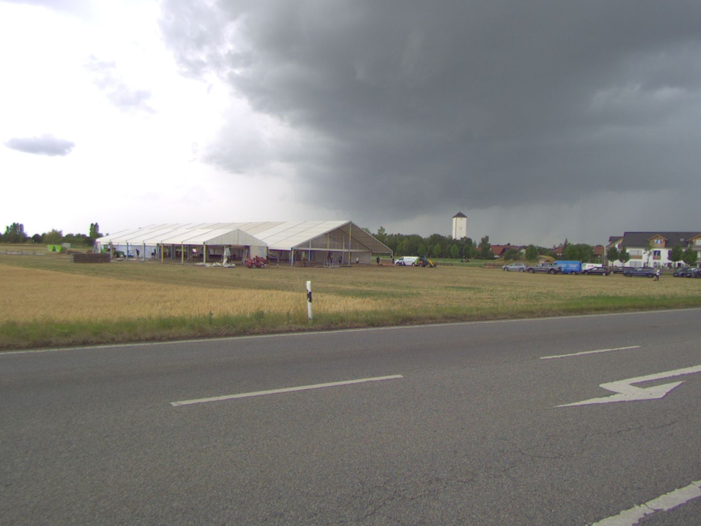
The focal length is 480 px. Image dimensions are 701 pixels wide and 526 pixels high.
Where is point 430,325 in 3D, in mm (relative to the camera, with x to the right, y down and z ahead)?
(1847, 1389, 11315)

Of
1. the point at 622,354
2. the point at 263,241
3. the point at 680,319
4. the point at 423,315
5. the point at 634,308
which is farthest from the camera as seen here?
the point at 263,241

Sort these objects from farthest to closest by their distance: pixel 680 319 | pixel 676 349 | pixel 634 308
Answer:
pixel 634 308 > pixel 680 319 > pixel 676 349

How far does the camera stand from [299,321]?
1070 cm

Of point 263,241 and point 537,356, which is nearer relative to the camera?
point 537,356

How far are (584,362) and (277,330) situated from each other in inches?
217

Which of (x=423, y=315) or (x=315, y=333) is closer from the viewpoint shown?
(x=315, y=333)

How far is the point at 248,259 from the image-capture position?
63555 millimetres

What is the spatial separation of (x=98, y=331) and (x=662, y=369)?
30.0 feet

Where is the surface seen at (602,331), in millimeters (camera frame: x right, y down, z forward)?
(5635, 1474, 11209)

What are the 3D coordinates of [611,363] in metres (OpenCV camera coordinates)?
(3.96, 1.47, 7.61)

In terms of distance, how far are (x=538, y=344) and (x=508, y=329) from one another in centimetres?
197

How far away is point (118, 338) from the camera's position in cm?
821

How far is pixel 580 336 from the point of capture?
33.6 feet

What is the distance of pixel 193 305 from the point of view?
14.6 m

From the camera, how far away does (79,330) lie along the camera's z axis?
8273 mm

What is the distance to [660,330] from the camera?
11.6m

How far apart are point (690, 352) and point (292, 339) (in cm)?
699

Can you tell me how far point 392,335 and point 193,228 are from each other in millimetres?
67455

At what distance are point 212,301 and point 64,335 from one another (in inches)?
294

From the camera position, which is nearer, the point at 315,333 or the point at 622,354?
the point at 622,354

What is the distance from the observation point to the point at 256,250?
72666mm

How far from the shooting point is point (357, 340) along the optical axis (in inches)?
347
